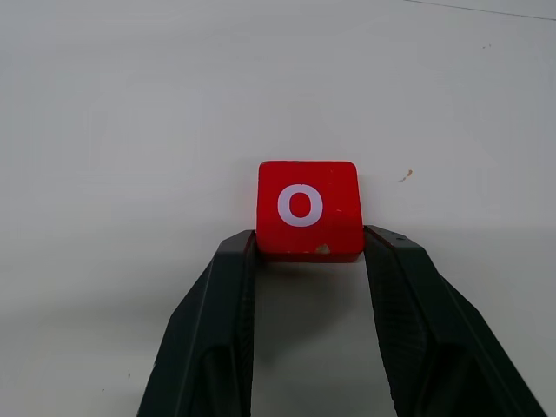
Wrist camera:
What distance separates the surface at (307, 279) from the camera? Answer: 10.6 cm
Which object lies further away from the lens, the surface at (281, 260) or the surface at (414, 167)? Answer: the surface at (414, 167)
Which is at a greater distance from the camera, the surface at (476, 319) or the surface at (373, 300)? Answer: the surface at (373, 300)
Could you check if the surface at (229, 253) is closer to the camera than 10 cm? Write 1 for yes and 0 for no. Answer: 1
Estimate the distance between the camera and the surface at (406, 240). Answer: 8.3 cm
